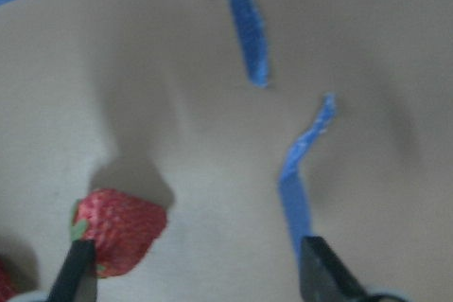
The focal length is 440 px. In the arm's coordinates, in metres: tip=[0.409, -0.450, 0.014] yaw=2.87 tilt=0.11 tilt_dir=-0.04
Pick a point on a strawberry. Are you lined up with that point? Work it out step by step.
Strawberry: at (122, 222)
Spot straight below the gripper: (198, 235)
Error right in the image ≈ -0.025 m
Error up in the image ≈ 0.015 m
Image right, in the arm's axes = (cos(yaw), sin(yaw)) = (cos(2.87), sin(2.87)) = (-0.963, 0.268)
Image up, in the arm's axes = (-sin(yaw), cos(yaw)) = (-0.268, -0.963)
Move = error right × image right + error up × image up = -0.025 × (-0.963, 0.268) + 0.015 × (-0.268, -0.963) = (0.020, -0.021) m
New position = tip + move = (0.409, -0.450) + (0.020, -0.021) = (0.429, -0.471) m
Length of the move = √(0.020² + (-0.021)²) = 0.029 m
Lined up (within 0.02 m)? 0.029 ≥ 0.02, so no
